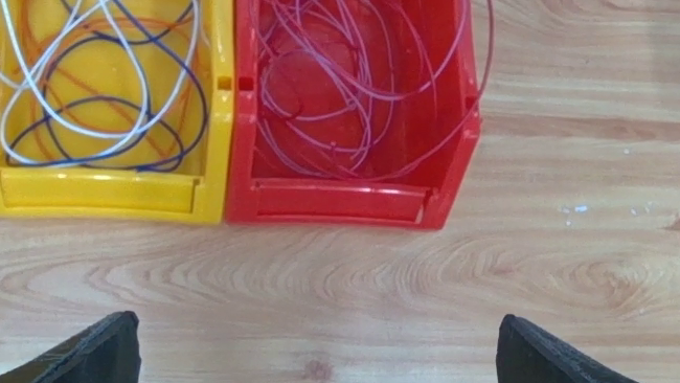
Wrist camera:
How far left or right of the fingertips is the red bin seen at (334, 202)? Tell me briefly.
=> My estimate is 0.6 cm to the right.
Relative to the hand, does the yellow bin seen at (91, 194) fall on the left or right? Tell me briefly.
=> Going by the photo, left.
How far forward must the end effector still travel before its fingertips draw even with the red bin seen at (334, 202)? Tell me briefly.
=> Still 16.6 cm.
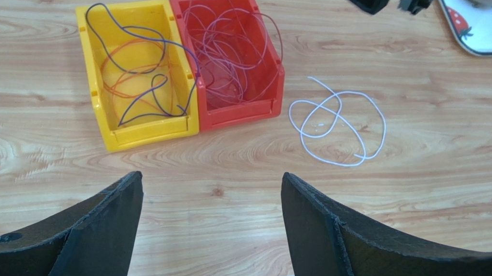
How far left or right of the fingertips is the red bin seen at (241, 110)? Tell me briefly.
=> My estimate is 3.6 cm to the right.
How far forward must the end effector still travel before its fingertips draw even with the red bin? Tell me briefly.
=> Still 22.3 cm.
